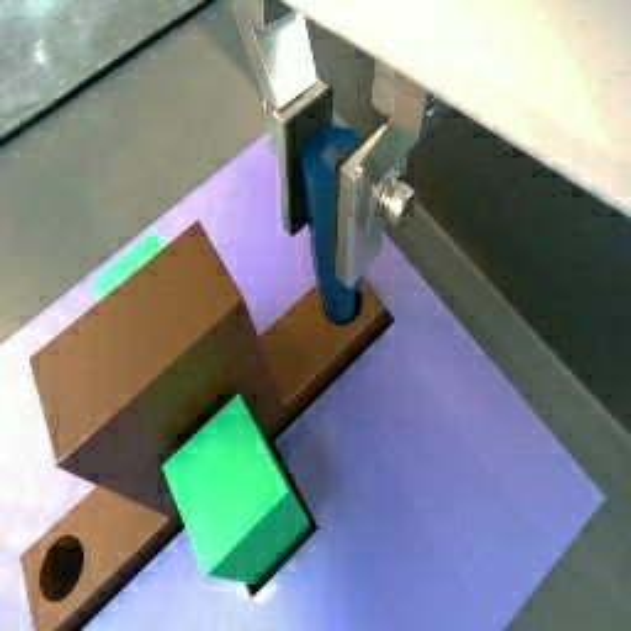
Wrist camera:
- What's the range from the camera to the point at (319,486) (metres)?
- 0.167 metres
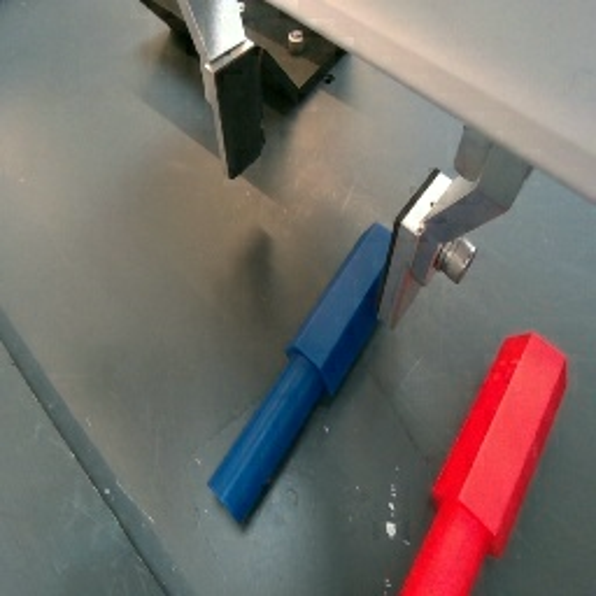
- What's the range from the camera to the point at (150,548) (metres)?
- 0.122 metres
